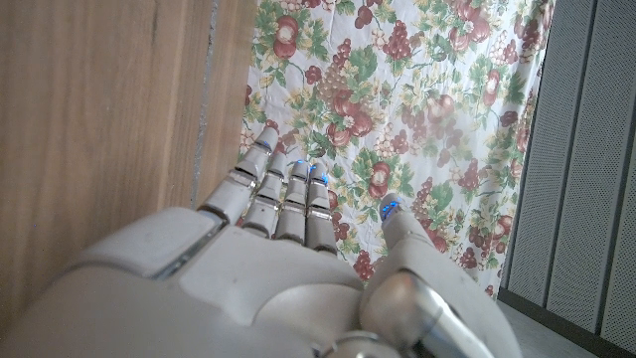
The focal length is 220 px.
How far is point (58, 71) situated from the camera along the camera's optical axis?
0.364 ft

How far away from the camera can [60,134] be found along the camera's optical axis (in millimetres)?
116

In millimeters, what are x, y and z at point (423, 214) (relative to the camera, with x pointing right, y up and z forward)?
(307, -76, 669)

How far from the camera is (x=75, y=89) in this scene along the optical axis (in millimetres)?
120

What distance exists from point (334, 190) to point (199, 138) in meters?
0.383

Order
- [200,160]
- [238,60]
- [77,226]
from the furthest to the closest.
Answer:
[238,60]
[200,160]
[77,226]

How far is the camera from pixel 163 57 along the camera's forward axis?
19.4 centimetres

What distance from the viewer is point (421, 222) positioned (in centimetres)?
67.0

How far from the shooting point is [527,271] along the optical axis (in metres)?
1.243

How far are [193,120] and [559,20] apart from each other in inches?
73.28

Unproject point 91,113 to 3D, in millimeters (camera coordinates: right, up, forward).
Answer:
(-137, 40, 133)

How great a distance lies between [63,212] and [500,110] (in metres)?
0.907

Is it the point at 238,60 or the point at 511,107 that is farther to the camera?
the point at 511,107

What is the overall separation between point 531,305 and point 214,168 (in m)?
1.692

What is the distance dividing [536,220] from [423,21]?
1.233 metres

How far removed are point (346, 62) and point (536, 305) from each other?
5.021ft

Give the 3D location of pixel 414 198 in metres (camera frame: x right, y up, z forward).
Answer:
(0.275, -0.031, 0.658)

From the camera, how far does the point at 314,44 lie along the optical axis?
570 millimetres

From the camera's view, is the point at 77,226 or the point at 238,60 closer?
the point at 77,226

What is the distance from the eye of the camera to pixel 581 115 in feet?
3.602

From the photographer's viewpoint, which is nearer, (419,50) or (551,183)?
(419,50)

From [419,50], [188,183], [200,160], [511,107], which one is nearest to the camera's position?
[188,183]

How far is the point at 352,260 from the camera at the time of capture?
2.126 ft
